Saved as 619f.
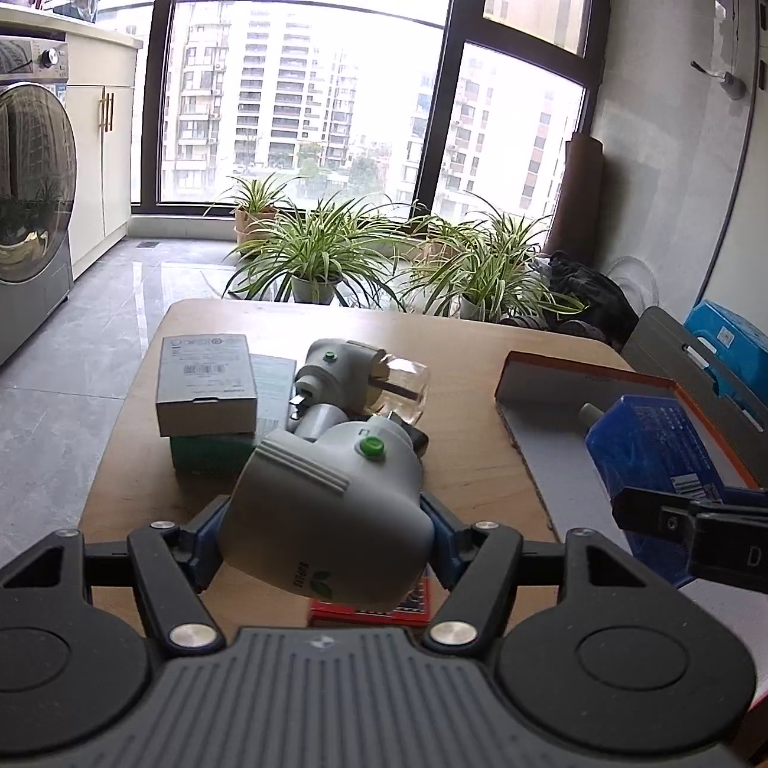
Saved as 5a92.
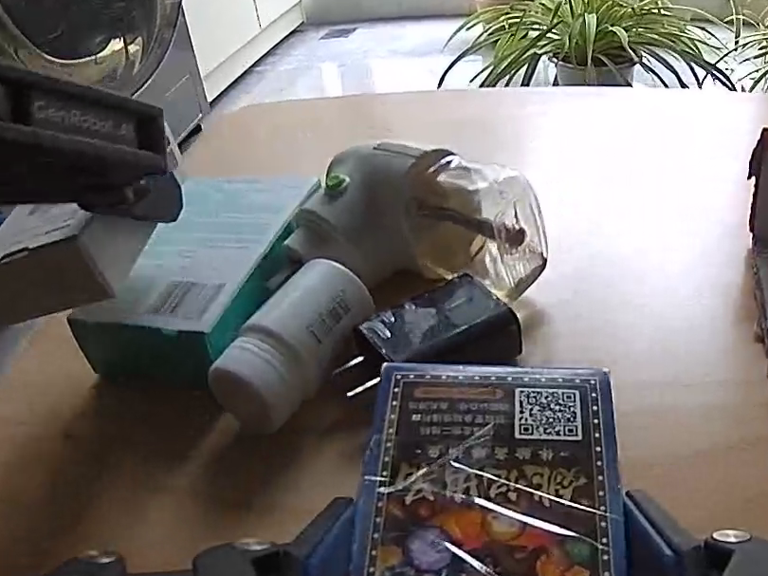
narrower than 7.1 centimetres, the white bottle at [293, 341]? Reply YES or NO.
YES
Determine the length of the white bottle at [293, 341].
6 centimetres
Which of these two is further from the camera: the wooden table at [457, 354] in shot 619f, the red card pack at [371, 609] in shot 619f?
the wooden table
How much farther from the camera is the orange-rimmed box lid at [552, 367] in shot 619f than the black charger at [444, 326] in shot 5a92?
13 centimetres
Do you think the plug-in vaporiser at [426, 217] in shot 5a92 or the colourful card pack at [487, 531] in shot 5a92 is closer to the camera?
the colourful card pack
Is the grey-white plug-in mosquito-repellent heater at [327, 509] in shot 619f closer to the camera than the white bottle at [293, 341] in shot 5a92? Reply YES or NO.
YES
